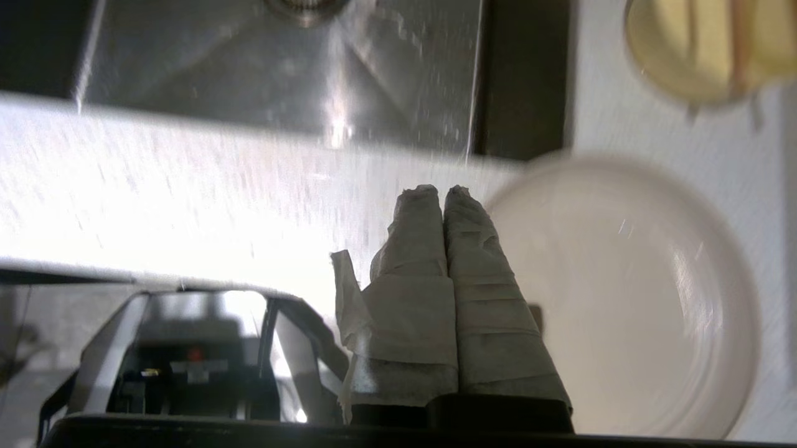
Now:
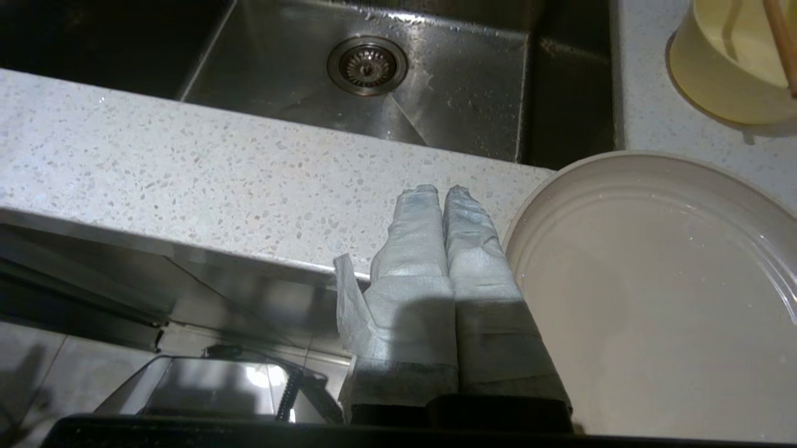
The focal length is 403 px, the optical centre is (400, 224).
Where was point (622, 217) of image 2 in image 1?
[562, 213]
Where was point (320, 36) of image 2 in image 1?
out of view
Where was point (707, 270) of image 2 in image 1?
[630, 258]
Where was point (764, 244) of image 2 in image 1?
[681, 233]
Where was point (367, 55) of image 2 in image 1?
out of view
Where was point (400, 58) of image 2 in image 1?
out of view
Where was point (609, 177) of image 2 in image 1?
[554, 175]
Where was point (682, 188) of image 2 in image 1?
[619, 183]
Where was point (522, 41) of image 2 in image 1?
out of view
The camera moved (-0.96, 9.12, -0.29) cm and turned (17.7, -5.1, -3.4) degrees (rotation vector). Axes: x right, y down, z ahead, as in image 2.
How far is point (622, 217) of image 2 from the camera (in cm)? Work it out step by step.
Match in image 1: (562, 213)
Lens distortion: small
Without the rotation = (562, 213) rotated by (-17.7, 5.1, 3.4) degrees = (611, 355)
Disparity in y = 355 - 217 = 138 px
Pixels from centre = 355 - 224 = 131 px
Depth = (focal length · move down - pixels from centre · move ahead) / disparity = (403 · 9.12 - 131 · (-0.29)) / 138 = (3675.36 - (-37.99)) / 138 = 3713.35 / 138 = 26.9 cm
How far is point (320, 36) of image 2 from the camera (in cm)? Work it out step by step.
Match in image 1: out of view, so can't triangulate
Depth ≈ 61.0 cm
